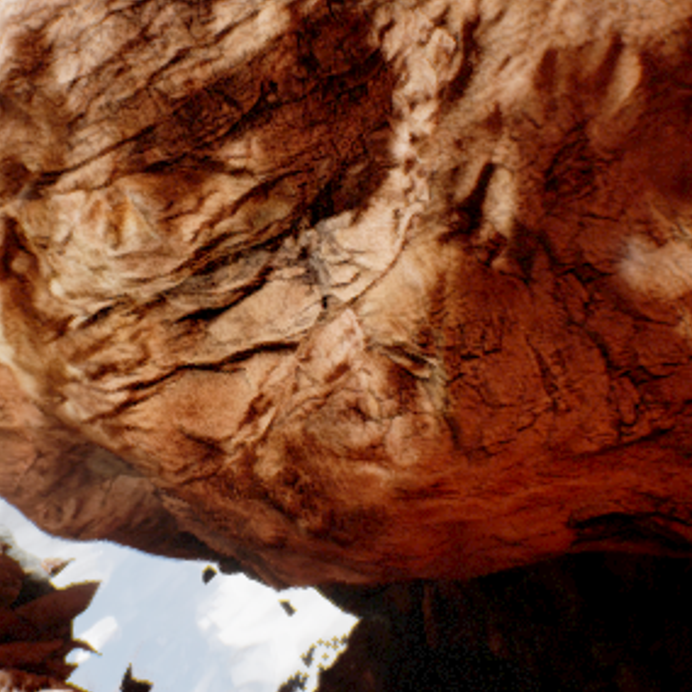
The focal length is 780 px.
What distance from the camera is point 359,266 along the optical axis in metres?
18.0

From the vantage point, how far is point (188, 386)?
19.2 metres

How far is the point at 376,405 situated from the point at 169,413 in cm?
535

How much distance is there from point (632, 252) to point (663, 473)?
4844 millimetres

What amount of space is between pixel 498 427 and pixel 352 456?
3.32 metres

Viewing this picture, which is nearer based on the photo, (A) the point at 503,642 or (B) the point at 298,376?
(B) the point at 298,376

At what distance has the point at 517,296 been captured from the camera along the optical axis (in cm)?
1757

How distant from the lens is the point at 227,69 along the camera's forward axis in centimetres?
1880

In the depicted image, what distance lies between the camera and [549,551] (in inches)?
846

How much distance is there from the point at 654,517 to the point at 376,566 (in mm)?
6597

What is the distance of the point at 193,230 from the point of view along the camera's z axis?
1949 centimetres

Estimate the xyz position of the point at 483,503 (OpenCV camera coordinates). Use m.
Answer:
(2.96, 3.44, 18.49)

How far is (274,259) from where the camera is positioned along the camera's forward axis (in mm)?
19153

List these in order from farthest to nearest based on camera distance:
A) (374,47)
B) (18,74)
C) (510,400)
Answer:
(18,74) > (374,47) > (510,400)

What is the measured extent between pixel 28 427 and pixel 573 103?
16338 mm

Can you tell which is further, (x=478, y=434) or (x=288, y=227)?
(x=288, y=227)

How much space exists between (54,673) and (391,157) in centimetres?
3648

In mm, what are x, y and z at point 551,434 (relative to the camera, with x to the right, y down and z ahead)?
(4263, 1806, 17631)

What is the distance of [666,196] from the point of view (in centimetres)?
1745

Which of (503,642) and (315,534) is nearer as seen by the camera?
(315,534)

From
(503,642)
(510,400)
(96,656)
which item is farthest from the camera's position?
(96,656)

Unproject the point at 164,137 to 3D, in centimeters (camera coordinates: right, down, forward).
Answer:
(-481, -551, 1963)

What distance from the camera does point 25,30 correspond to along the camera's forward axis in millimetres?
20556
